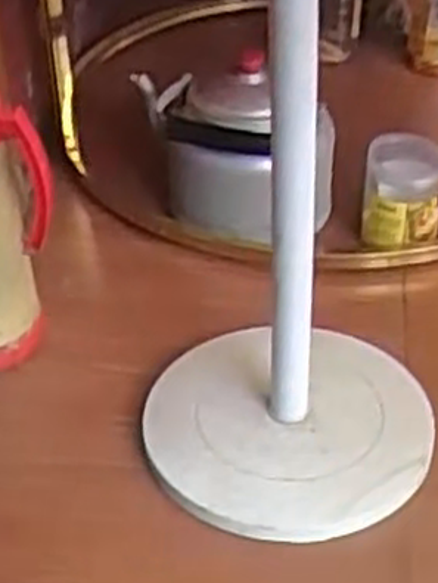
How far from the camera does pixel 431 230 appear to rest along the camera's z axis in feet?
4.458

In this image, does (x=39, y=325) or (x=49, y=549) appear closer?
(x=49, y=549)

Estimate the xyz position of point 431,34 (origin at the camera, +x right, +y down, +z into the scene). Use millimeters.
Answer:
(343, -407, 1777)

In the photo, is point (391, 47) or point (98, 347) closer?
point (98, 347)

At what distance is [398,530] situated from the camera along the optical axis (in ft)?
3.255

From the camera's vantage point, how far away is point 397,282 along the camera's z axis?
1.338 metres

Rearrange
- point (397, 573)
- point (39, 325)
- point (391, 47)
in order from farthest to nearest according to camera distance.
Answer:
1. point (391, 47)
2. point (39, 325)
3. point (397, 573)

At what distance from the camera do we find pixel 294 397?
1.080 m

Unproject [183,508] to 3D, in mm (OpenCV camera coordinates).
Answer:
(-35, 212, 1024)

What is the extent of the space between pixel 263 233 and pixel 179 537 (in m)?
0.476

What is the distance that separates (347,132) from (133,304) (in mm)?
605

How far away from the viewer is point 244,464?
1.052 metres

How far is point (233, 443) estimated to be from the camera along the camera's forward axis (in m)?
1.066

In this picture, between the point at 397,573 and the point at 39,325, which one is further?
the point at 39,325

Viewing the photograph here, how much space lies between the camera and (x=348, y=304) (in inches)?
51.88

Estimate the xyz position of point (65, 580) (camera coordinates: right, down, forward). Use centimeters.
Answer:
(-14.3, 26.6, 95.6)

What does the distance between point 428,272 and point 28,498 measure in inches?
23.55

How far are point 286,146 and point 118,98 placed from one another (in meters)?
0.620

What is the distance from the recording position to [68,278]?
1.333 metres

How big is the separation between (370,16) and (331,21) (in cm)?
6.5

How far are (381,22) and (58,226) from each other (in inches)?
28.12

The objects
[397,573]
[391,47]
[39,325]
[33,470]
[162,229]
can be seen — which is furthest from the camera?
[391,47]

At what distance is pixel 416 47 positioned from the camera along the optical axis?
179.0cm
